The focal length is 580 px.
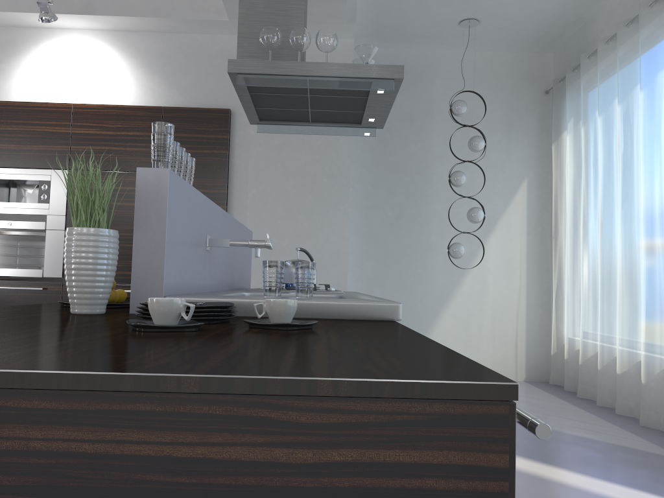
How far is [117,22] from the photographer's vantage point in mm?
5065

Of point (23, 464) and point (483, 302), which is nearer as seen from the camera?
point (23, 464)

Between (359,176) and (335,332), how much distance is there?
4906mm

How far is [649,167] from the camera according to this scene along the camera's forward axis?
4175 mm

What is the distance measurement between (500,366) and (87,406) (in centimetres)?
581

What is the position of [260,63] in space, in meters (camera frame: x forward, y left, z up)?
(2.96, 0.37, 0.96)

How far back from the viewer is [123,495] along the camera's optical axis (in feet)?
2.13

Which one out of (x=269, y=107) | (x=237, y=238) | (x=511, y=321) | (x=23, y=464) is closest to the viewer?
(x=23, y=464)

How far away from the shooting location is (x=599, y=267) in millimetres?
4822

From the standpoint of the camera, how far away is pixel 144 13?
195 inches

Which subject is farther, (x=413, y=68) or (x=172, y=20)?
(x=413, y=68)

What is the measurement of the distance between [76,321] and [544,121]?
19.0 feet

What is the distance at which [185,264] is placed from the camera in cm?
201

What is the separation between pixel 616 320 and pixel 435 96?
293 centimetres

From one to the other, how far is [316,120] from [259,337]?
2914mm

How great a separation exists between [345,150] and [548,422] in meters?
2.80

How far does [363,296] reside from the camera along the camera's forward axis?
2.53 m

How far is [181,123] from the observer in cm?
514

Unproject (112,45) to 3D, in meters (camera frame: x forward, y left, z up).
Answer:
(5.23, 2.00, 1.86)

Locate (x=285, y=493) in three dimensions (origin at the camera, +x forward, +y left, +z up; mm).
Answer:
(654, 53, -278)

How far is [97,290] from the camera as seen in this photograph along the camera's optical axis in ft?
5.38

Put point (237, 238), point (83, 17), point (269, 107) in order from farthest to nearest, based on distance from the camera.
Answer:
1. point (83, 17)
2. point (269, 107)
3. point (237, 238)

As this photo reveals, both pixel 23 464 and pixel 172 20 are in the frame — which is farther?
pixel 172 20
